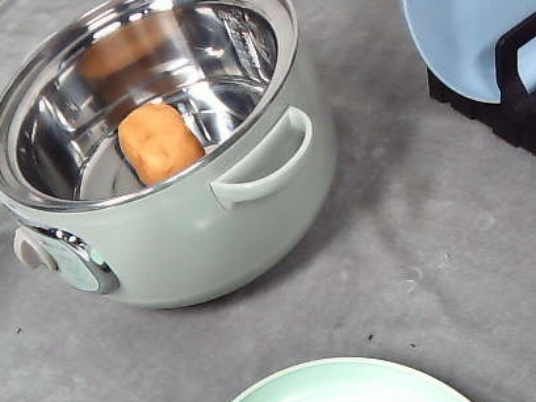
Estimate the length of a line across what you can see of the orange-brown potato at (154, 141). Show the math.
Actual size ≈ 4.8 cm
Opposite edges: (129, 159), (182, 123)
Apparent size = √((182 - 129)² + (159 - 123)²) = 64 px
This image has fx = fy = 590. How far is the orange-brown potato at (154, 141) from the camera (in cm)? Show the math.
Depth = focal length × actual size / apparent size = 590 × 4.8 / 64 = 44.2 cm
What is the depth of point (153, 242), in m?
0.375
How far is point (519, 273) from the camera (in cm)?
38.7
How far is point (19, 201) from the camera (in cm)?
39.2
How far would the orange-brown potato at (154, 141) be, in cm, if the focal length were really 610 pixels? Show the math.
Depth = focal length × actual size / apparent size = 610 × 4.8 / 64 = 45.8 cm
